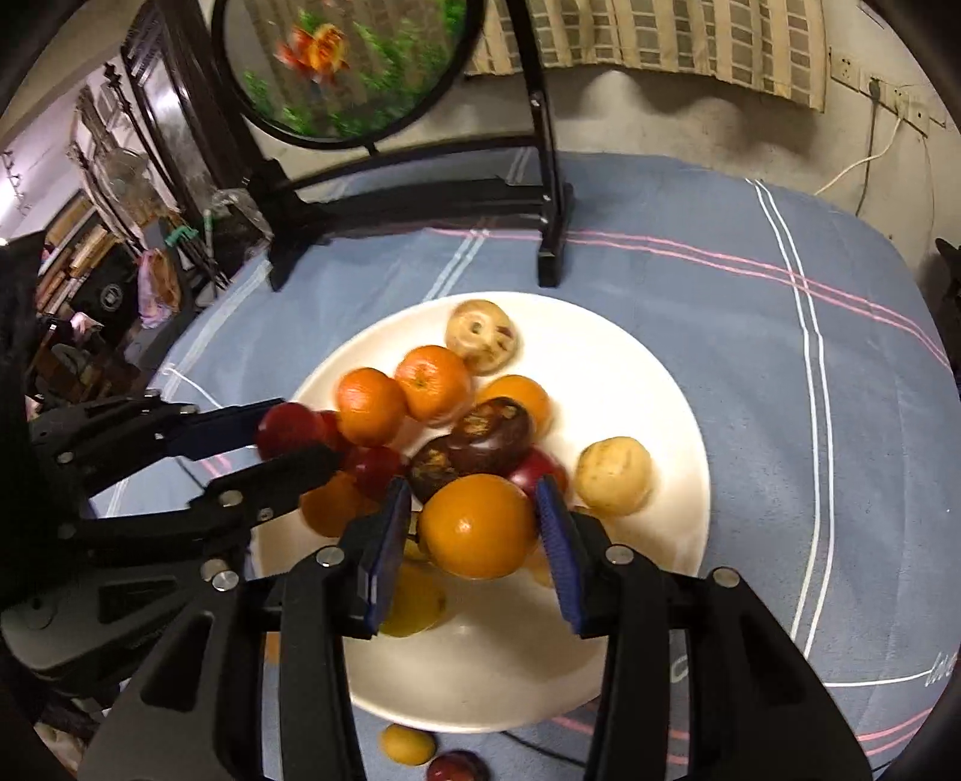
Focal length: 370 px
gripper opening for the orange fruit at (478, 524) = 3.6 centimeters
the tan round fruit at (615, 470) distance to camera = 15.2 centimeters
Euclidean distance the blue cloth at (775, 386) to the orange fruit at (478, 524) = 20.5 centimeters
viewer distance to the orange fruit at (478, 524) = 10.3 centimeters
